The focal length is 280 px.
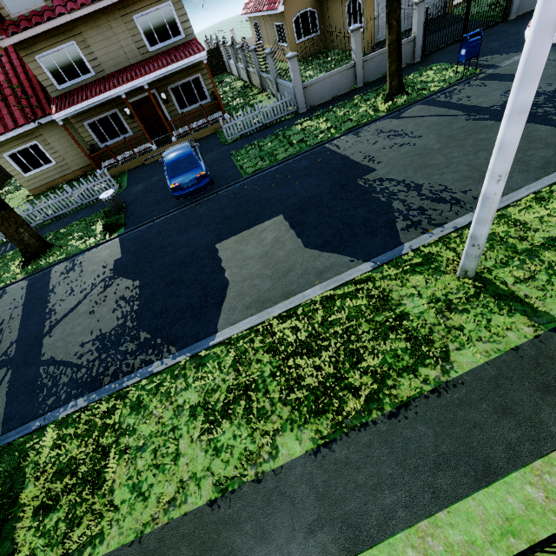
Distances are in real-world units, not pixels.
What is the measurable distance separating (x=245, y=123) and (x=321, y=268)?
1074 cm

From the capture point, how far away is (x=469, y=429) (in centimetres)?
398

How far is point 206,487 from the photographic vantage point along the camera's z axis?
14.5ft

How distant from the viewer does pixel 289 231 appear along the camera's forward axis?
833 cm

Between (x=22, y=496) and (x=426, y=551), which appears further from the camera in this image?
(x=22, y=496)

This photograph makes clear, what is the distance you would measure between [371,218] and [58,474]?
8.97m

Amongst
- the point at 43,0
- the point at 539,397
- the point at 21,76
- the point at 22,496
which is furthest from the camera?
the point at 21,76

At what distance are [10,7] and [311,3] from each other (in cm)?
1787

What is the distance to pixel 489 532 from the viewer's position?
129 inches

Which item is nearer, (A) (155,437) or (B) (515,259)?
(A) (155,437)

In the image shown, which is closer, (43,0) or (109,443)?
(109,443)

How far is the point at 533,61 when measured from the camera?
304cm

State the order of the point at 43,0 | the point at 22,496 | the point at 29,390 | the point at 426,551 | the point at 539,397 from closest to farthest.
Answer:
the point at 426,551 → the point at 539,397 → the point at 22,496 → the point at 29,390 → the point at 43,0

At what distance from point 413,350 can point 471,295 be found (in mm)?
1667

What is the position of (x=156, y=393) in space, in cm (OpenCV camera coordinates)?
(-257, 246, 589)

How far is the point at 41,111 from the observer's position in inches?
583

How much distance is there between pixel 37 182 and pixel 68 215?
19.5 ft

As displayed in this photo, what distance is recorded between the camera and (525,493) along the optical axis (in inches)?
135

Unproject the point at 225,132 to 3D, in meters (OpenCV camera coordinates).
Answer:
(-2.65, -7.34, 14.03)

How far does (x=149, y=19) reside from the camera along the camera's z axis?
13.7 meters

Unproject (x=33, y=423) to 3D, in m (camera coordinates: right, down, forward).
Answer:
(-5.55, 3.30, 6.31)

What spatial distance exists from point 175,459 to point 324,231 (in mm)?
6244

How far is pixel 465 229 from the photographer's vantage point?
6531 millimetres
